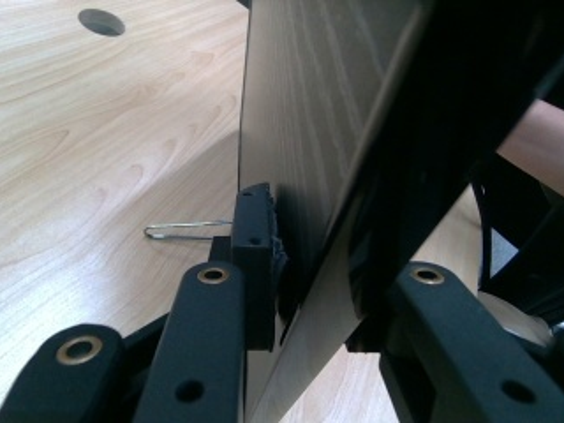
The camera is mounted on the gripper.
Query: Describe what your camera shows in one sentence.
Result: A black gripper has its jaws on either side of a dark, upright, panel-like object above a light wood-grain surface, with a thin bent metal wire visible to the left.
Query: Say which is nearer to the lens: point (59, 240) or point (6, 99). Use a full sentence.
Result: Of point (6, 99) and point (59, 240), the one nearer the lens is point (59, 240).
Query: Need depth of point (159, 29) from the camera. Use inches. Roughly is fine. Use a full sentence.
Result: From where the picture was taken, point (159, 29) is about 18 inches away.
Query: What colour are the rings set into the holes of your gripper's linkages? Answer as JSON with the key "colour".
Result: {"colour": "brass"}
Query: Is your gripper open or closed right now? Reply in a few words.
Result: Open, around a dark panel.
Query: Is the spot at (325, 150) more in the foreground than point (289, 189)? Write 1 for yes and 0 for no.
Result: 1
